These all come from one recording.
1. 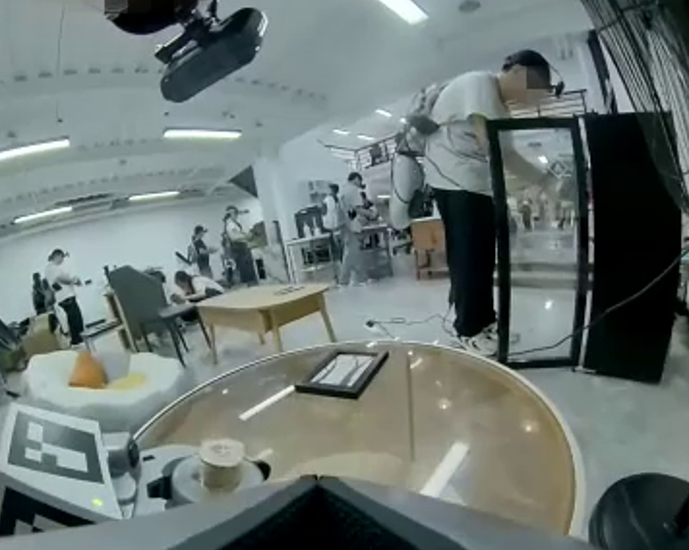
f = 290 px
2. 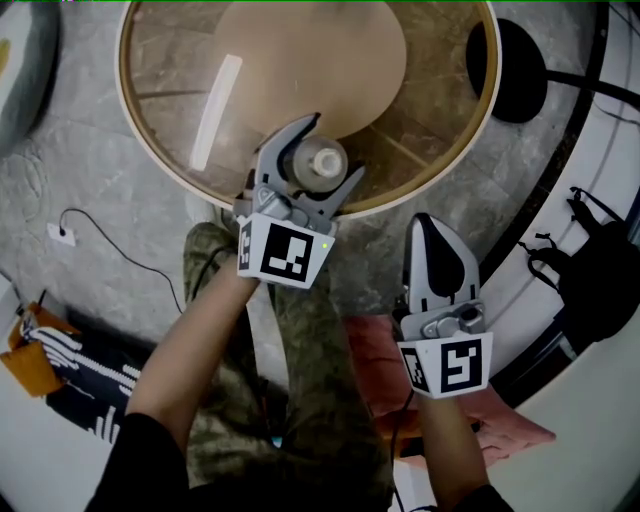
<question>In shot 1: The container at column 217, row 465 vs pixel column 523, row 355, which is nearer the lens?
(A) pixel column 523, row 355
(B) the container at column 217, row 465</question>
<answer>(B) the container at column 217, row 465</answer>
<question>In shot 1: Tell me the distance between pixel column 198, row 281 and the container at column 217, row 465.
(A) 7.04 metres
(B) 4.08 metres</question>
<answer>(B) 4.08 metres</answer>
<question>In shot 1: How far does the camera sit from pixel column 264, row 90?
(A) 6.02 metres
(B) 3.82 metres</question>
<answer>(B) 3.82 metres</answer>
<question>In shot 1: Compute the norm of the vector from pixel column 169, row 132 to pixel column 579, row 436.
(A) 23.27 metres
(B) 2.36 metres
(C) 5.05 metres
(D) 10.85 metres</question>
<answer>(C) 5.05 metres</answer>
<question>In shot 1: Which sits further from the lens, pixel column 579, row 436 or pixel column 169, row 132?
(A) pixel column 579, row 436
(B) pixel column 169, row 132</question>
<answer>(B) pixel column 169, row 132</answer>
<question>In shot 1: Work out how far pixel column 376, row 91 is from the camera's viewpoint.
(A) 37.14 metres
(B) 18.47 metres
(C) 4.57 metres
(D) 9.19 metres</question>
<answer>(C) 4.57 metres</answer>
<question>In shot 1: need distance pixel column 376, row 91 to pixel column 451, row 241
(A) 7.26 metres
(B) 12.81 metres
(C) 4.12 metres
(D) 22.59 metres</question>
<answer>(C) 4.12 metres</answer>
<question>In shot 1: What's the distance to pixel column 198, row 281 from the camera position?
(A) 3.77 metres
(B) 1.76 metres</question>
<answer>(A) 3.77 metres</answer>
